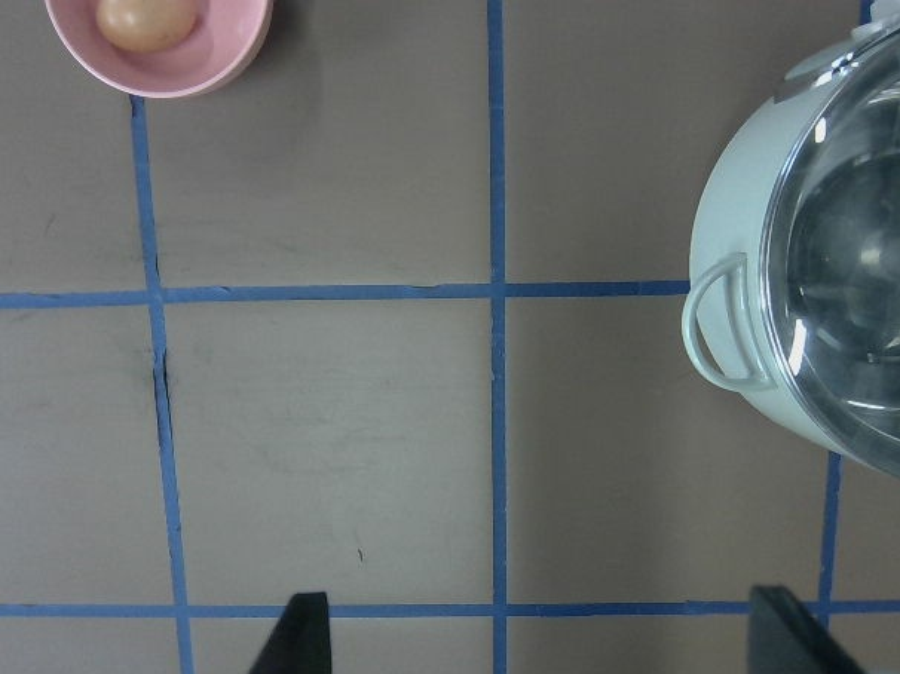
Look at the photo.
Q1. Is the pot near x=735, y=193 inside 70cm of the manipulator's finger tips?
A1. Yes.

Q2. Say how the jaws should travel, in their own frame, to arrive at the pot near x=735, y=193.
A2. 12.7cm to the right, then 12.4cm up, then 22.7cm forward.

